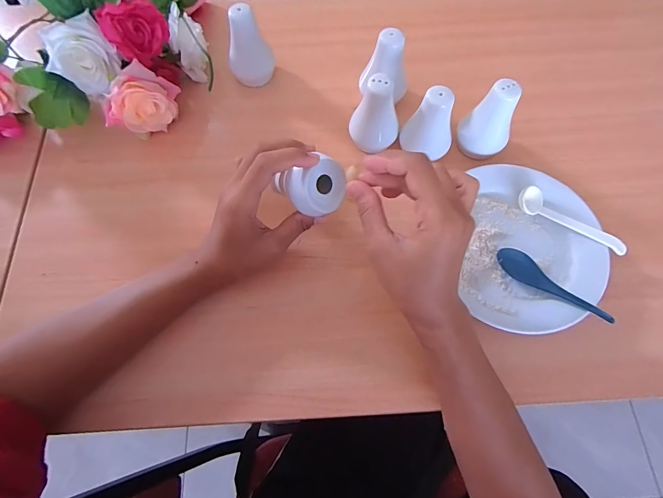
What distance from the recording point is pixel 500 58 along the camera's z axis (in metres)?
0.427

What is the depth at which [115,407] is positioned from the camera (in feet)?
0.991

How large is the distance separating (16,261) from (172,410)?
0.211 meters

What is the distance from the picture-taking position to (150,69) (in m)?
0.359

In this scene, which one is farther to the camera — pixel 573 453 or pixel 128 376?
pixel 573 453

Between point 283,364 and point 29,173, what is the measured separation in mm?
332

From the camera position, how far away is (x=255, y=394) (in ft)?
0.999

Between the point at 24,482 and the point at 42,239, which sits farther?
the point at 42,239

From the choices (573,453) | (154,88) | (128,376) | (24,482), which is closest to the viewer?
(24,482)

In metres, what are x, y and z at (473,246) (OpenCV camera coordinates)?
(0.129, -0.002, 0.328)

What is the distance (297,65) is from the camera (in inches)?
16.34

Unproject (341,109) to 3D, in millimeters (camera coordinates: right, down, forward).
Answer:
(11, -157, 408)

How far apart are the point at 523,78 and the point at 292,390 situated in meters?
0.422

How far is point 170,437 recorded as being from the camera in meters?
1.043

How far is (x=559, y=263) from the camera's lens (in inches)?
13.06

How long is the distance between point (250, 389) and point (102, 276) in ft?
0.616

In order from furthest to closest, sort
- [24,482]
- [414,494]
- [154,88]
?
[414,494] → [154,88] → [24,482]

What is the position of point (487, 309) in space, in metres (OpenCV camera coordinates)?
(0.133, 0.051, 0.309)

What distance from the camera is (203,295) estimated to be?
31.6 cm

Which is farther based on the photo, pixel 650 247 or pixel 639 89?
pixel 639 89

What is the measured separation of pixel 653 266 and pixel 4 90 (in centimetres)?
63.0

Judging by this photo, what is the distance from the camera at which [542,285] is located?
32.6 centimetres

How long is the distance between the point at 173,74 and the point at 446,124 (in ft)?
0.967
